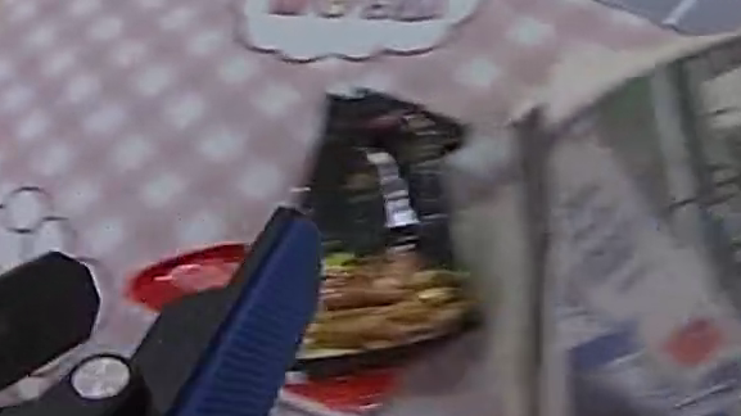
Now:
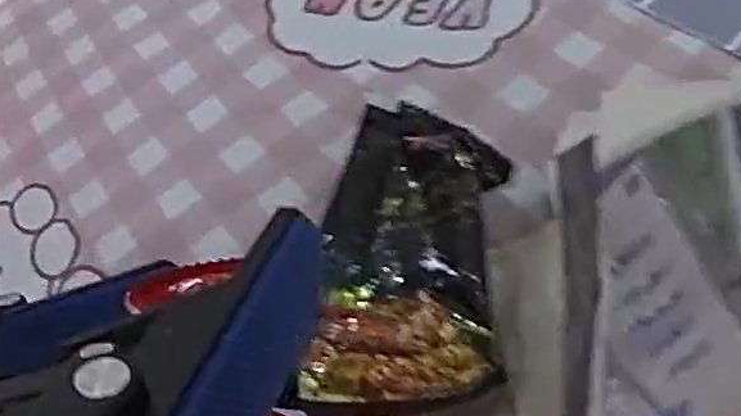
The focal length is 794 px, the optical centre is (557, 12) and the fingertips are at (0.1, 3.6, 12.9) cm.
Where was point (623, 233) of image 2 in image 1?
[572, 182]
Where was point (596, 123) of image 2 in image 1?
[546, 93]
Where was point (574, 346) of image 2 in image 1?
[533, 287]
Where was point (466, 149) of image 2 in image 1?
[427, 120]
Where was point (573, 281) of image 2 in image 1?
[530, 231]
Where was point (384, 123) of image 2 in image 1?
[348, 109]
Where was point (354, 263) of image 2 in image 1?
[330, 236]
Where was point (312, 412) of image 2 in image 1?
[302, 371]
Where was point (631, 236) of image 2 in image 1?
[579, 184]
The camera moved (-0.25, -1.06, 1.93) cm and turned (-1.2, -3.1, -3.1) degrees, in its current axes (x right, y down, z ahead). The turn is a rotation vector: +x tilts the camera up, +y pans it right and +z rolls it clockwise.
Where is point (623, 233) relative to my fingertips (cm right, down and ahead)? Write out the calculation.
Same point in image 1: (572, 182)
Lens distortion: small
Without the rotation = (572, 182) rotated by (1.2, 3.1, 3.1) degrees = (606, 167)
Parallax in y = 167 − 233 = -66 px
Pixels from centre = 167 − 12 = 155 px
Depth = (focal length × move down − pixels from centre × move ahead) ÷ parallax = (794 × (-1.06) − 155 × 1.93) ÷ (-66) = (-841.64 − 299.15) ÷ (-66) = -1140.79 ÷ (-66) = 17.3 cm
Right of the camera ≈ 1.5 cm
Down from the camera ≈ 5.0 cm
From the fingertips = (right, down, depth) − fingertips = (1.5, 5.0, 17.3) − (0.1, 3.6, 12.9) = (1.4, 1.4, 4.4) cm
Between the fingers? no
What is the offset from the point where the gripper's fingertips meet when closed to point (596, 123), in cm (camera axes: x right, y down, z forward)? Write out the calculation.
Same point in image 1: (546, 93)
Lens distortion: small
Without the rotation = (546, 93) rotated by (1.2, 3.1, 3.1) degrees = (585, 77)
Parallax in y = 77 − 123 = -46 px
Pixels from centre = 77 − 12 = 65 px
Depth = (focal length × move down − pixels from centre × move ahead) ÷ parallax = (794 × (-1.06) − 65 × 1.93) ÷ (-46) = (-841.64 − 125.45) ÷ (-46) = -967.09 ÷ (-46) = 21.0 cm
Right of the camera = (x − centre x) × depth ÷ focal length = (596 − 557) × 21.0 ÷ 794 = 1.0 cm
Down from the camera = (y − centre y) × depth ÷ focal length = (123 − 12) × 21.0 ÷ 794 = 2.9 cm
From the fingertips = (right, down, depth) − fingertips = (1.0, 2.9, 21.0) − (0.1, 3.6, 12.9) = (0.9, -0.7, 8.1) cm
Between the fingers? no
